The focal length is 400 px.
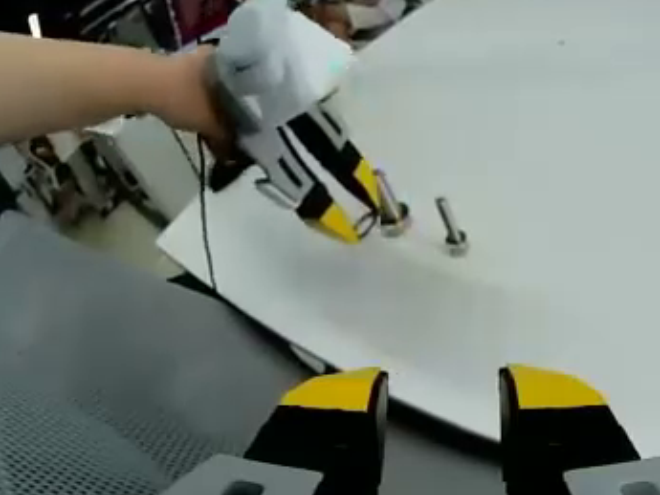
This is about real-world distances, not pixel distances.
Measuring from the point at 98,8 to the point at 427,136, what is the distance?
5.68 meters

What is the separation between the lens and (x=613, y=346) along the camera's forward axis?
22.3 centimetres

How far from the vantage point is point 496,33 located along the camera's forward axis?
2.121ft

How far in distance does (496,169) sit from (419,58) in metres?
0.41

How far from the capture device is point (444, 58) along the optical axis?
2.144 feet

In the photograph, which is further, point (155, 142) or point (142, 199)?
point (142, 199)

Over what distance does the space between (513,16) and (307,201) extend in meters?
0.70

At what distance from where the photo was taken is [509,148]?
41.0 centimetres

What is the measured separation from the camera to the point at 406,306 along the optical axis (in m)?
0.34

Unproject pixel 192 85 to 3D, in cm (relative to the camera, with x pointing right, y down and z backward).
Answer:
(-10.0, -10.6, -25.3)

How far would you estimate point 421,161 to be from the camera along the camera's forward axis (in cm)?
46.6

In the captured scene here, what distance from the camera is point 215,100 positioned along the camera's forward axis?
0.843 feet

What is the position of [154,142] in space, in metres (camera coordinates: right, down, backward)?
(-1.101, -0.586, -2.255)

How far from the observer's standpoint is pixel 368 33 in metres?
2.24

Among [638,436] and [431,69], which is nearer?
[638,436]

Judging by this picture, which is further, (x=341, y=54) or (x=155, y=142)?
(x=155, y=142)

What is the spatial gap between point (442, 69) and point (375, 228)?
14.66 inches
